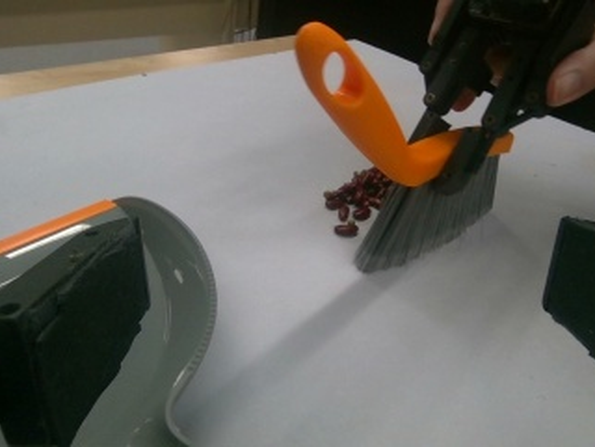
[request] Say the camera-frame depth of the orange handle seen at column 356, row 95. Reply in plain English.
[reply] Looking through the camera, the orange handle seen at column 356, row 95 is about 6.6 inches away.
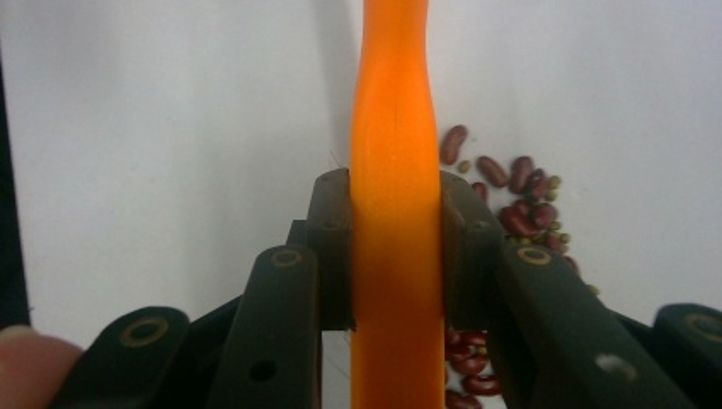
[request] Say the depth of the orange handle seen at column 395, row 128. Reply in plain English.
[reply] Looking through the camera, the orange handle seen at column 395, row 128 is about 3.2 inches away.
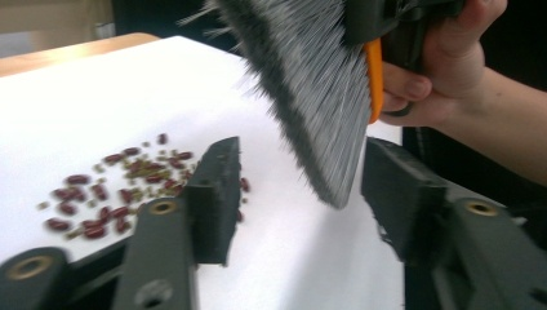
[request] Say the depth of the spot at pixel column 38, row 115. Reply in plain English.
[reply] Looking through the camera, the spot at pixel column 38, row 115 is about 11.9 inches away.
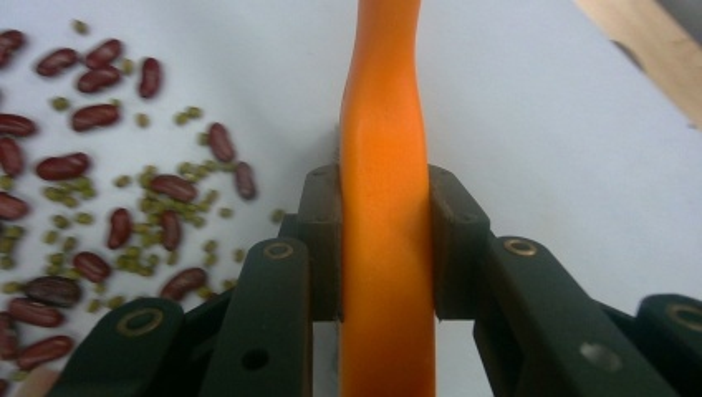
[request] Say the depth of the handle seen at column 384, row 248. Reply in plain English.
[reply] Looking through the camera, the handle seen at column 384, row 248 is about 3.1 inches away.
